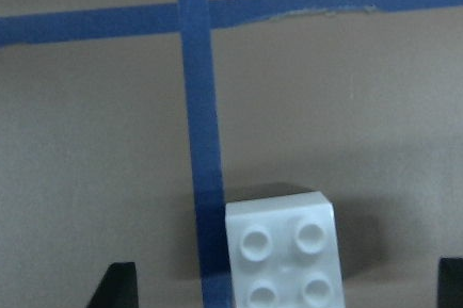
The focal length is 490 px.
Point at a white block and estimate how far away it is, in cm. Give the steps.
Position in the image: (282, 241)
Edges: (230, 264), (337, 250)
Size in the image = √((337 - 230)² + (264 - 250)²) = 108 px
Real size ≈ 3.2 cm
Distance = focal length · real size / size in the image = 490 · 3.2 / 108 = 14.5 cm
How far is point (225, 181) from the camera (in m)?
0.17
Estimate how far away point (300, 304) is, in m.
0.14
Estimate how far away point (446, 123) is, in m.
0.17
